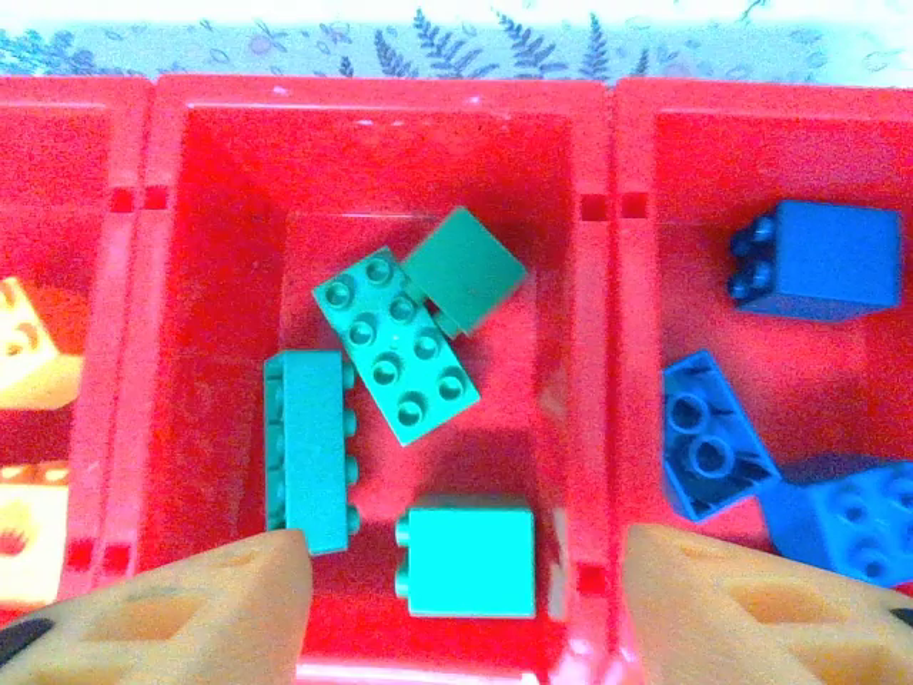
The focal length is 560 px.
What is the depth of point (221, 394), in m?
0.170
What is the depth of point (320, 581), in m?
0.201
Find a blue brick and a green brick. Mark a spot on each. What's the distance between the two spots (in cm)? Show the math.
Blue brick: pixel (819, 263), depth ≈ 17.8 cm
Green brick: pixel (471, 557), depth ≈ 17.0 cm
Offset in the image plane ≈ 14.5 cm
Depth offset = 17.8 - 17.0 = 0.8 cm
Straight-line distance = √(offset in the image plane² + depth offset²) = √(14.5² + 0.8²) = 14.5 cm
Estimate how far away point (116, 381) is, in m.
0.137
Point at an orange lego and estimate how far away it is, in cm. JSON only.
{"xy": [43, 320], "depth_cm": 18.2}
